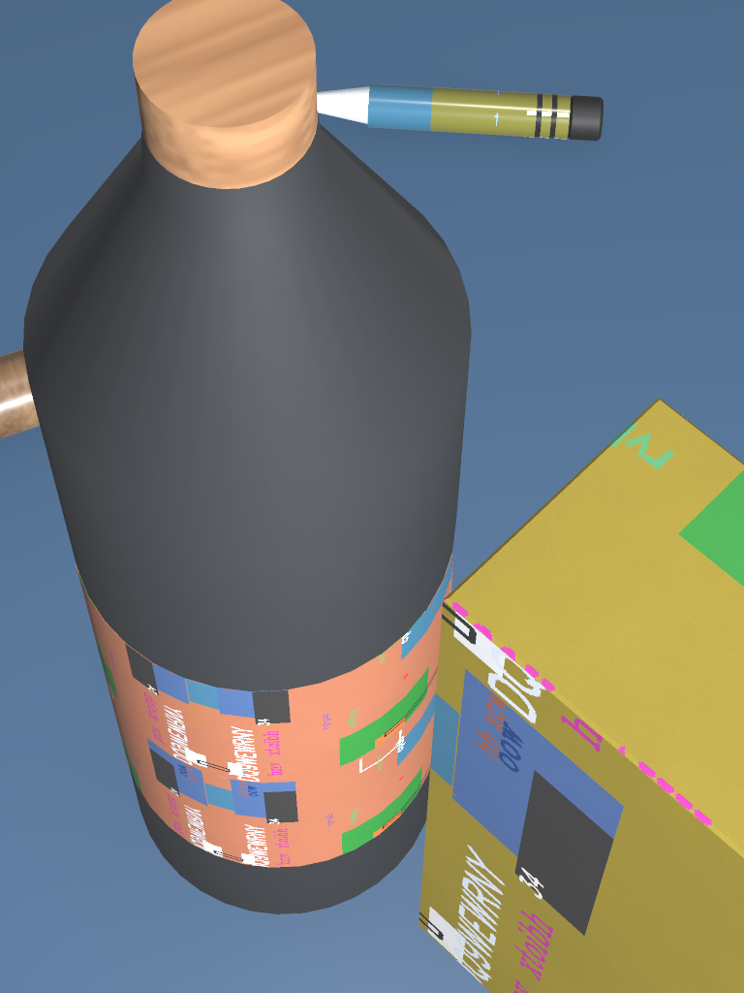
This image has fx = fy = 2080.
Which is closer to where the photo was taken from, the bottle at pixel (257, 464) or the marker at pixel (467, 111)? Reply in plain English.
Comparing the bottle at pixel (257, 464) with the marker at pixel (467, 111), the nearer to the camera is the bottle.
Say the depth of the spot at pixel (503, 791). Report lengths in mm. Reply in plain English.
The picture puts the spot at pixel (503, 791) at a depth of 458 mm.
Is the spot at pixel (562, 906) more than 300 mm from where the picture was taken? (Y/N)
Y.
